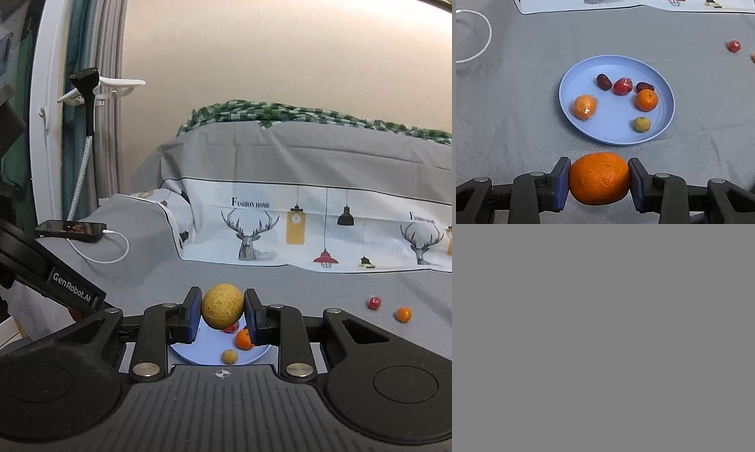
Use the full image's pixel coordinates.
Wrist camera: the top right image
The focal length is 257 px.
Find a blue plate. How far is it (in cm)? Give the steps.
Pixel: (663, 119)
Opposite edges: (559, 100), (674, 100)
Apparent span = 674 - 559 = 115 px
True span: about 19.7 cm
Distance from the camera = focal length * true span / apparent span = 257 * 19.7 / 115 = 44.0 cm
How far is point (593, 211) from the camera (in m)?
0.321
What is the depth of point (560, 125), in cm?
39.8
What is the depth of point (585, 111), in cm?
39.1
